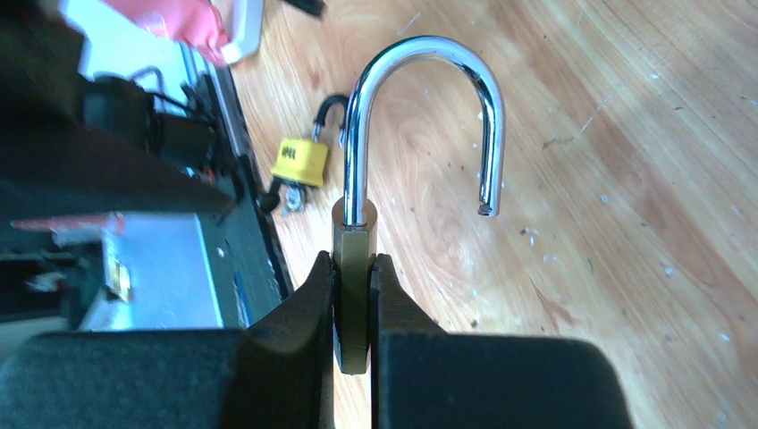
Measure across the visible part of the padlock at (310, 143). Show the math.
Actual size ~ 9.5 cm
Opposite edges: (286, 200), (330, 96)
Apparent size = sqrt((330 - 286)**2 + (200 - 96)**2) = 113 px
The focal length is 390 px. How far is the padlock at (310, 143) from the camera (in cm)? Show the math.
Depth = focal length * actual size / apparent size = 390 * 9.5 / 113 = 32.8 cm
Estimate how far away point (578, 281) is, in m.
0.19
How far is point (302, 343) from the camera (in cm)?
6.7
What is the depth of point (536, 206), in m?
0.20
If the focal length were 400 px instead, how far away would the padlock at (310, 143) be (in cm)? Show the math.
Depth = focal length * actual size / apparent size = 400 * 9.5 / 113 = 33.6 cm
